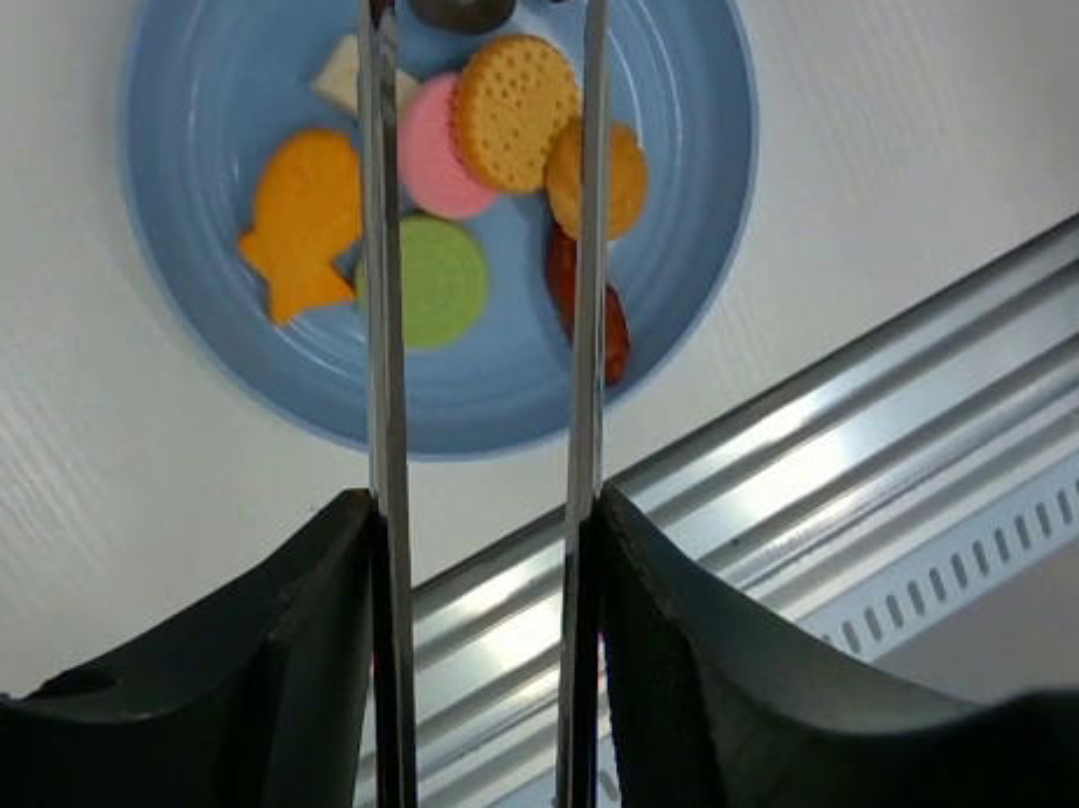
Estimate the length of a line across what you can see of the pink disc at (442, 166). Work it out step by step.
Real size ≈ 4.2 cm
Edge pixels: (416, 91), (460, 219)
Size in the image = √((460 − 416)² + (219 − 91)²) = 135 px
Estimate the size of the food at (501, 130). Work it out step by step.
Real size ≈ 4.6 cm
Edge pixels: (478, 177), (545, 44)
Size in the image = √((545 − 478)² + (177 − 44)²) = 149 px
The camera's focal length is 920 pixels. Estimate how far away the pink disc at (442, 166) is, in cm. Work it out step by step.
Depth = focal length × real size / size in the image = 920 × 4.2 / 135 = 28.6 cm
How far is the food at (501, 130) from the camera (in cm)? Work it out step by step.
Depth = focal length × real size / size in the image = 920 × 4.6 / 149 = 28.4 cm
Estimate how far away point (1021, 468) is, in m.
0.384
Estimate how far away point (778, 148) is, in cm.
32.9
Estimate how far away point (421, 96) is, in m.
0.278
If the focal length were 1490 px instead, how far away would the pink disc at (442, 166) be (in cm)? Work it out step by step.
Depth = focal length × real size / size in the image = 1490 × 4.2 / 135 = 46.4 cm
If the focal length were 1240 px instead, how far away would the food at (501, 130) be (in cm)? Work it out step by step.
Depth = focal length × real size / size in the image = 1240 × 4.6 / 149 = 38.3 cm
